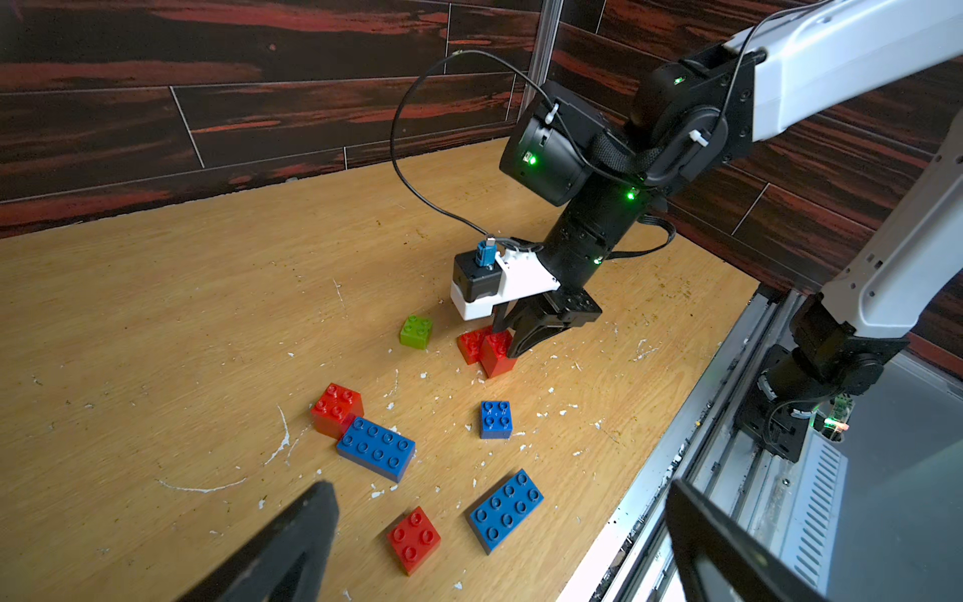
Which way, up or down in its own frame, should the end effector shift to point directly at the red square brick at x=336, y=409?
The gripper should go down.

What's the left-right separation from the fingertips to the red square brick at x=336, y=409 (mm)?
It comes to 142 mm left.

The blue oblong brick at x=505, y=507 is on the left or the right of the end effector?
It's right for the blue oblong brick at x=505, y=507.

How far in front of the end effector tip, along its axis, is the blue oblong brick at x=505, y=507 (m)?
Roughly 0.13 m ahead of the tips.

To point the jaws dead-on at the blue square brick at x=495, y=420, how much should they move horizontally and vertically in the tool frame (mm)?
You'd move 4 mm right and 170 mm down.

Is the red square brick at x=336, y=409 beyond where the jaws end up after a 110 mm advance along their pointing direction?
Yes

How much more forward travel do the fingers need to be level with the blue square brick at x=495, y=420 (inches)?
8 in.

